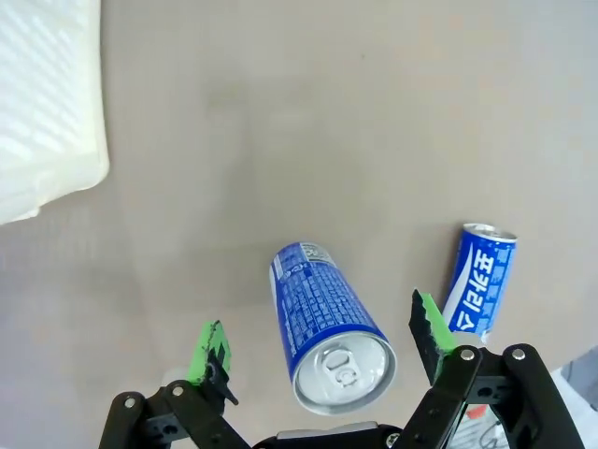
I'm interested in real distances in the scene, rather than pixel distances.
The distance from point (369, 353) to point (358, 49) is 214 millimetres.
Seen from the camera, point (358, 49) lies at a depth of 233 millimetres.
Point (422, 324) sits 124 millimetres from the camera.
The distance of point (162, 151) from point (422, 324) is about 207 millimetres.
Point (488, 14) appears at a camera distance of 237 millimetres.
